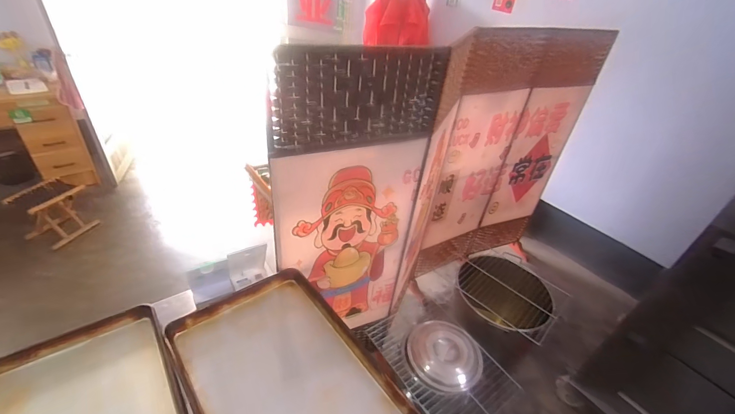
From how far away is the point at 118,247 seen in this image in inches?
87.27

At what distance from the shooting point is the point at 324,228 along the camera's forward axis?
109.9cm

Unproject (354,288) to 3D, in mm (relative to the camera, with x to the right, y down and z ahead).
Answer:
(-51, 331, 1375)

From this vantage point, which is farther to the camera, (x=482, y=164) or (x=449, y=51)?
(x=482, y=164)

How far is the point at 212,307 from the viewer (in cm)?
98.6

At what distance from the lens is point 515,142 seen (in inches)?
75.11

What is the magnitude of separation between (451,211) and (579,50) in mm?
1022

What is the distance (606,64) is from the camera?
1.789m

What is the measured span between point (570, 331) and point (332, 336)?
1.787 m

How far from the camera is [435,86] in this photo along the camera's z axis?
0.961m

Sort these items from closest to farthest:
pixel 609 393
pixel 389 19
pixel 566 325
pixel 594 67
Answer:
pixel 609 393, pixel 594 67, pixel 566 325, pixel 389 19

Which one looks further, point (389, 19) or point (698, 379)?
point (389, 19)

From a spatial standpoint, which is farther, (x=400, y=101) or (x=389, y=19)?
(x=389, y=19)

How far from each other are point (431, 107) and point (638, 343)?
1305 millimetres

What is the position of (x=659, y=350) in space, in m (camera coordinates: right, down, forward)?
(1.141, 0.561, 1.317)

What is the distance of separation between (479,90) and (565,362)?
5.487 ft

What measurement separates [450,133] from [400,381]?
1.071 metres

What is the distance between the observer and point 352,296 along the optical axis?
4.599 feet

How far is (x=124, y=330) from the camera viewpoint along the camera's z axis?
0.914 meters

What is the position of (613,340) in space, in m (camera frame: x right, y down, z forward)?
(1.061, 0.577, 1.457)

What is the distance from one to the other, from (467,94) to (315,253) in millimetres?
954

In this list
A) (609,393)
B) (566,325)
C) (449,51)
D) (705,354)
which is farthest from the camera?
(566,325)

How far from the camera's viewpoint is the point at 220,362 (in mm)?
910
